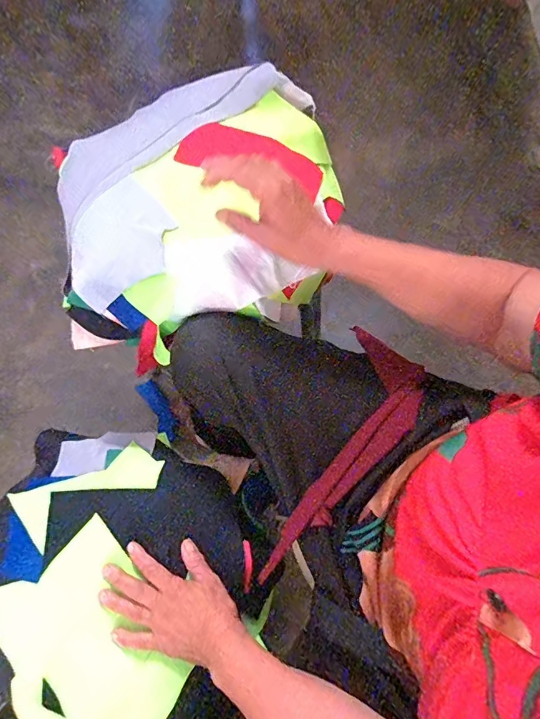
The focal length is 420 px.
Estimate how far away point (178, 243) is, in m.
0.492
